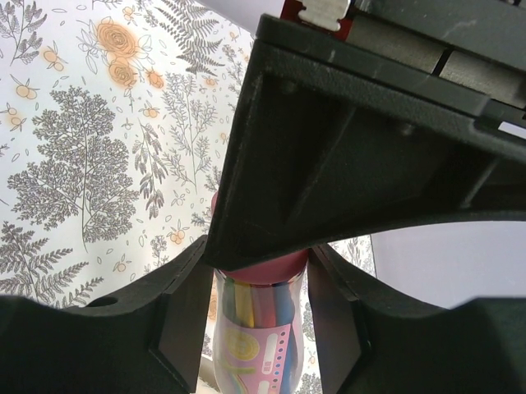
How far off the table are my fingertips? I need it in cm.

21.2 cm.

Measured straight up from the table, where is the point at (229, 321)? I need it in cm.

20.1 cm.

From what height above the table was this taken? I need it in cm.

32.4 cm.

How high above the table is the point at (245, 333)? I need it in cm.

20.7 cm.

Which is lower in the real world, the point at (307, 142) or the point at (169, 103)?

The point at (169, 103).

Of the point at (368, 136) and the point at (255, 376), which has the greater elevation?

The point at (368, 136).

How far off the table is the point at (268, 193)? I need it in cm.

25.6 cm.

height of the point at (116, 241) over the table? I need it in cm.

0.0 cm.

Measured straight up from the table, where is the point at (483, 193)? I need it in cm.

30.3 cm.

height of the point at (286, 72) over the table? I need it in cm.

28.6 cm.

